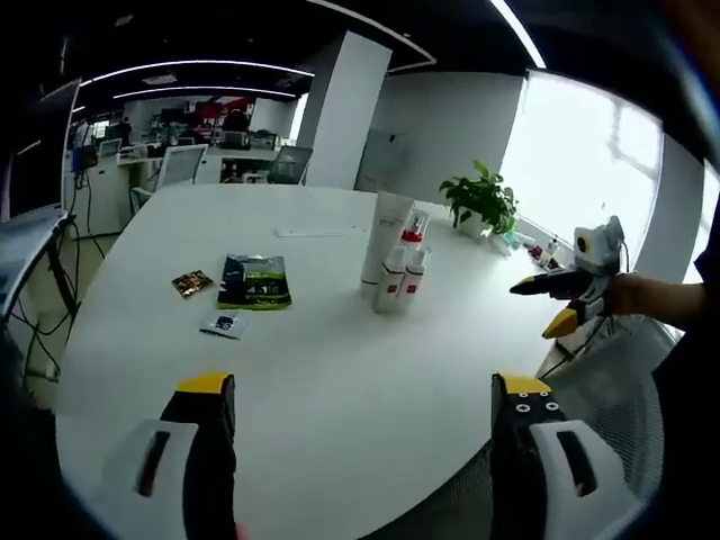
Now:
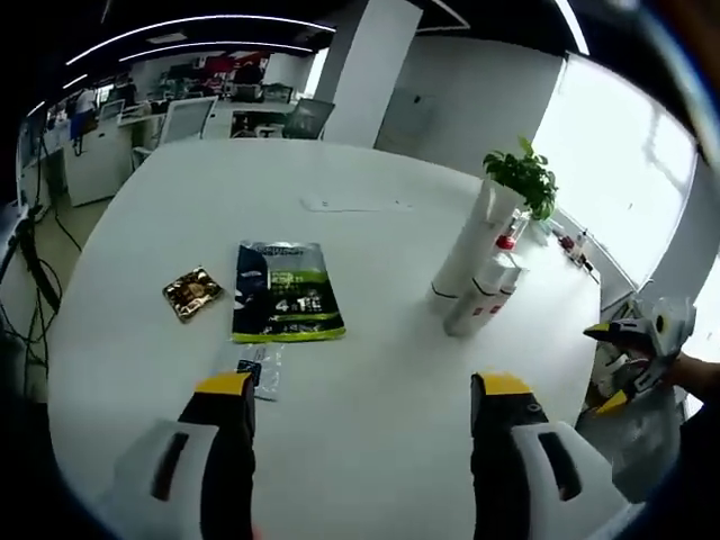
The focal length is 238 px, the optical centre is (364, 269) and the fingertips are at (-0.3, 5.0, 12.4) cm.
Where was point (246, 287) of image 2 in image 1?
[229, 280]
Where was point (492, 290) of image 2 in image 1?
[399, 269]
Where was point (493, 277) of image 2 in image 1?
[398, 259]
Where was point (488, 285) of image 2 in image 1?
[395, 265]
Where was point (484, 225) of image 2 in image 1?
[384, 224]
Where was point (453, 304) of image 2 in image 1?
[375, 288]
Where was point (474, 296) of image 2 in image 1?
[384, 276]
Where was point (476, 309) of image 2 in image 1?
[389, 287]
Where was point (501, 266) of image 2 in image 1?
[403, 250]
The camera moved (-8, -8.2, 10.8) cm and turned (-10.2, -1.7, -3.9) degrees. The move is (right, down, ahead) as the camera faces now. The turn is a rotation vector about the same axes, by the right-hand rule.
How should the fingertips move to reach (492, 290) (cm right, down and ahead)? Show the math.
In image 1: (399, 269)
Lens distortion: too large to triangulate
Depth ≈ 23.6 cm
Right of the camera ≈ 14.1 cm
Down from the camera ≈ 2.3 cm
From the fingertips = (right, down, depth) - fingertips = (14.1, 2.3, 23.6) - (-0.3, 5.0, 12.4) = (14.4, -2.7, 11.2) cm
Would the fingertips close on that exact spot? no
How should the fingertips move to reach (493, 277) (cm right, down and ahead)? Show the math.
In image 1: (398, 259)
Lens distortion: too large to triangulate
Depth ≈ 23.0 cm
Right of the camera ≈ 13.9 cm
Down from the camera ≈ 0.8 cm
From the fingertips = (right, down, depth) - fingertips = (13.9, 0.8, 23.0) - (-0.3, 5.0, 12.4) = (14.2, -4.2, 10.6) cm
Would the fingertips close on that exact spot? no
